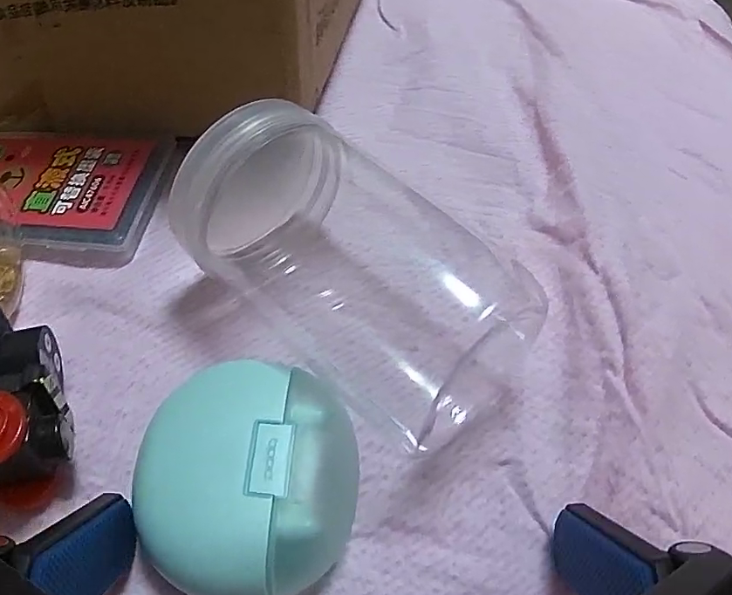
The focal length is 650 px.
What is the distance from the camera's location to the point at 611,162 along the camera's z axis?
0.22m

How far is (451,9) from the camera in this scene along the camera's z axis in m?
0.30

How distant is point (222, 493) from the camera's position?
0.418 feet

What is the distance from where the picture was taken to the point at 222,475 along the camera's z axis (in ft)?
0.42

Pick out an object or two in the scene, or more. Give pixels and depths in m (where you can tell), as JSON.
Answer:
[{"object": "clear lidless jar", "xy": [360, 282]}, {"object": "teal oval case", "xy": [238, 482], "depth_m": 0.129}, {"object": "pink cloth", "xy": [631, 194], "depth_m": 0.213}]

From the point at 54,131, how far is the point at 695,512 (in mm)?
247

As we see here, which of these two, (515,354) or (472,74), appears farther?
(472,74)

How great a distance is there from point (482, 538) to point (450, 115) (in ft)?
0.53

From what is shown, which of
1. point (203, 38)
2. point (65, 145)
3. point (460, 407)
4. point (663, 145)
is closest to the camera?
point (460, 407)

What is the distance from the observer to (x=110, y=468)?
15.1cm

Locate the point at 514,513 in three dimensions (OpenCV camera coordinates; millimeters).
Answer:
(36, 51, 148)

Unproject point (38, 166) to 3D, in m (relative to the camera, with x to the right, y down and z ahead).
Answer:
(-0.116, -0.049, 0.208)

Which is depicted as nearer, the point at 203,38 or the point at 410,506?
the point at 410,506

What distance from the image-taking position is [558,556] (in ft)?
0.44

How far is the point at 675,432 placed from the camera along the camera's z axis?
159mm

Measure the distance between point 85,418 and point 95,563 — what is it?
0.198 ft

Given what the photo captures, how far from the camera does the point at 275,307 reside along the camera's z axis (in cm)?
17.2

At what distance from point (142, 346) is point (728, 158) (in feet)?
0.78
